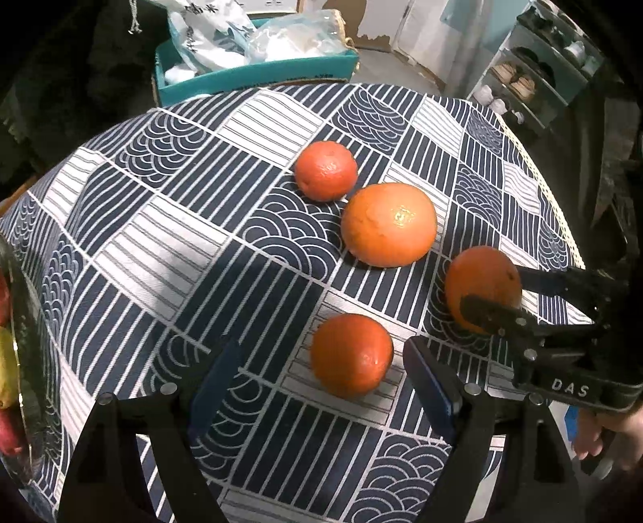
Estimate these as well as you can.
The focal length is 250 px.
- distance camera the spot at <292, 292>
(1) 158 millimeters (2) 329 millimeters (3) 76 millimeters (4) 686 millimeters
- (1)
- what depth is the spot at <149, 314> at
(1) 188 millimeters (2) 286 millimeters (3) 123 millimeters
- (3)
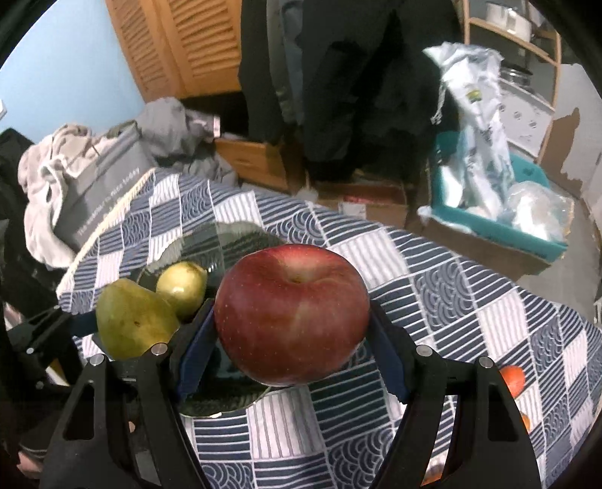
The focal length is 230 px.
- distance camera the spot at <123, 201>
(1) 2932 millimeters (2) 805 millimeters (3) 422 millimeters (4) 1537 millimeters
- (3)
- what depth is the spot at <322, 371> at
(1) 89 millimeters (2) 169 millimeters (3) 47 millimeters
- (1)
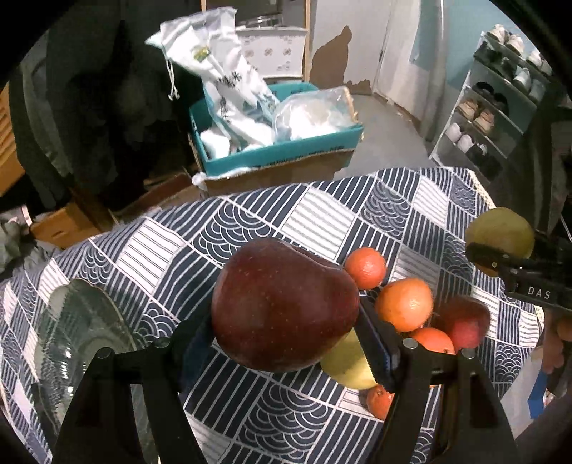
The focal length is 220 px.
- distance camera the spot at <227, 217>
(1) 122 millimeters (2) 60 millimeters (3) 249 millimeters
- (3)
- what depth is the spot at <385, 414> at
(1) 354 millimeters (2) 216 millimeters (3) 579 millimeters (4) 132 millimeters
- (4)
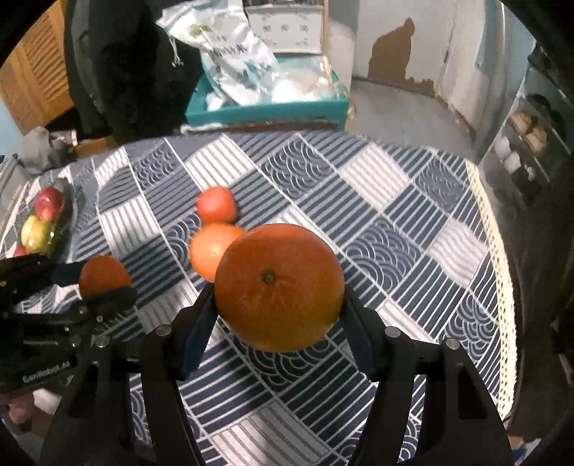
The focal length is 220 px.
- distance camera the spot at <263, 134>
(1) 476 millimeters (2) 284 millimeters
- (2)
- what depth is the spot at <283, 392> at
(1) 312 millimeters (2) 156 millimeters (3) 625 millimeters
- (2)
